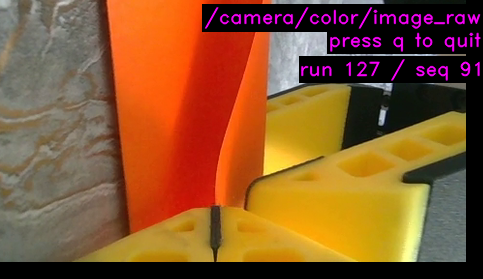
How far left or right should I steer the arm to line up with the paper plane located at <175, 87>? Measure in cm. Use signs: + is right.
-1.0
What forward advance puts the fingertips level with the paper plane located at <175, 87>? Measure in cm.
1.4
